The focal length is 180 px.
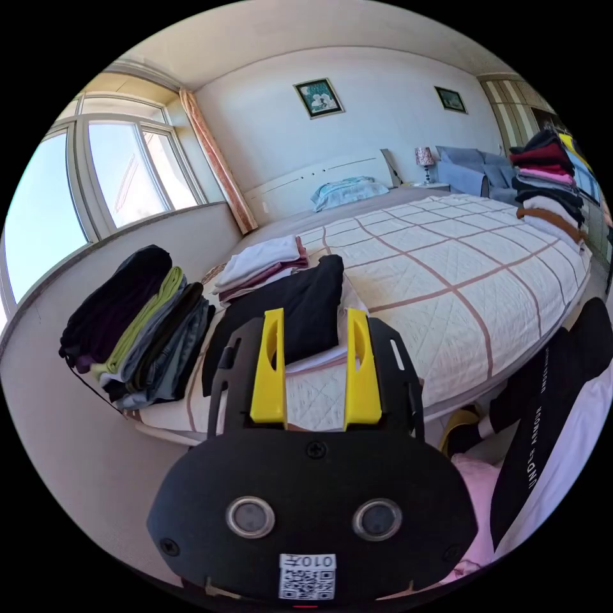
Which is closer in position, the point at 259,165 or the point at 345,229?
the point at 345,229

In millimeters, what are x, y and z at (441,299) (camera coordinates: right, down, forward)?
(247, -27, 280)

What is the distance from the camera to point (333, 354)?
0.26 metres

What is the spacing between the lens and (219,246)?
1551 mm

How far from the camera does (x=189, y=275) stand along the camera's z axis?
44.01 inches

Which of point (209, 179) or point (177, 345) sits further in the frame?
point (209, 179)

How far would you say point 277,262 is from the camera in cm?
48.5

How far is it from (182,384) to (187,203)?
214.2cm

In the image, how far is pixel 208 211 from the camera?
4.830 feet

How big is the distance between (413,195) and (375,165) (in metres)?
1.16

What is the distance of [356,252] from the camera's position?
55.3 cm

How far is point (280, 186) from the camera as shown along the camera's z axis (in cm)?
198.1

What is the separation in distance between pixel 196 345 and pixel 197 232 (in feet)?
4.35

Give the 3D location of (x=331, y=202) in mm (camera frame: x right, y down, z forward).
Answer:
(234, -1187, 1689)

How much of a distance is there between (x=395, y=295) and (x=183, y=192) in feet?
7.90

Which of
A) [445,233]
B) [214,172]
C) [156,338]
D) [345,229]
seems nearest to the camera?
[156,338]

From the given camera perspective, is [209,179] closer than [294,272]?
No

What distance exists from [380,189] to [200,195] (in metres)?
2.11

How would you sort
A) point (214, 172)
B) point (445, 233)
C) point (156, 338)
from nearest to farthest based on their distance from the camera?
point (156, 338)
point (445, 233)
point (214, 172)

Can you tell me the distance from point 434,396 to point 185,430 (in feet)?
1.33

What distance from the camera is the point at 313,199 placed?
198.2 centimetres

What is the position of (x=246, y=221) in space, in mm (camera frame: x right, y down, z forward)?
(-752, -1101, 1898)

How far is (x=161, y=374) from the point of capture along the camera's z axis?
32.6 centimetres
